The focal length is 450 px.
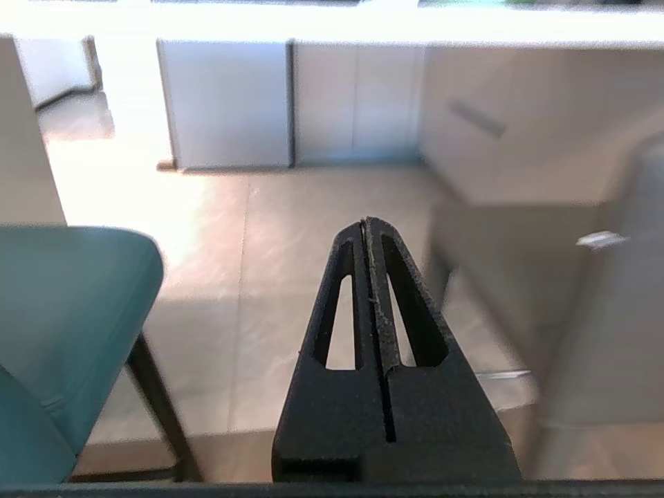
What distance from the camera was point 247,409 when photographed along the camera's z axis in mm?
1049

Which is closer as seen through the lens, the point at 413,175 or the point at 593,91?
the point at 593,91

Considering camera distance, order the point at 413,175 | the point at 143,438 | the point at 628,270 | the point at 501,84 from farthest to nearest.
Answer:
the point at 413,175 > the point at 501,84 > the point at 143,438 > the point at 628,270

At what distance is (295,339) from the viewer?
1262 mm

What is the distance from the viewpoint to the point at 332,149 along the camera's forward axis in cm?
250.1

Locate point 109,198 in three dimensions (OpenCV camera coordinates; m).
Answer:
(-1.015, -0.228, 2.025)

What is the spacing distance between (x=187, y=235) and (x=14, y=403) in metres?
1.552

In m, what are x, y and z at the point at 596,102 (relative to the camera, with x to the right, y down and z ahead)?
(0.669, -0.372, 1.131)

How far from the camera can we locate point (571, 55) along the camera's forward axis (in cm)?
121.4

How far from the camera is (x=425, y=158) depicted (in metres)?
2.393

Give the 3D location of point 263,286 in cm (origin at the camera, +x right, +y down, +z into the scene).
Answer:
(-22.9, 12.5, 147.9)

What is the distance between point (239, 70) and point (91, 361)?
2039mm

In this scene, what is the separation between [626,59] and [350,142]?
157.4 centimetres

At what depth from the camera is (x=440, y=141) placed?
2179mm

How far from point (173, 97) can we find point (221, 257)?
1017 mm

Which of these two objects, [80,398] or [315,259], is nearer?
[80,398]

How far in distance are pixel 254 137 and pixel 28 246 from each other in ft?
6.343

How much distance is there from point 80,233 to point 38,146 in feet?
2.745

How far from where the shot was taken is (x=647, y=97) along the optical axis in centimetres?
97.9

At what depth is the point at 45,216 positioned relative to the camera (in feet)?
3.883

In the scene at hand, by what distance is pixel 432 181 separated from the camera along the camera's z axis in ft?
7.609

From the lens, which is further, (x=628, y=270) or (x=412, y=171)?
(x=412, y=171)

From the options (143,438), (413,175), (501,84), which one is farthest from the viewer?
(413,175)
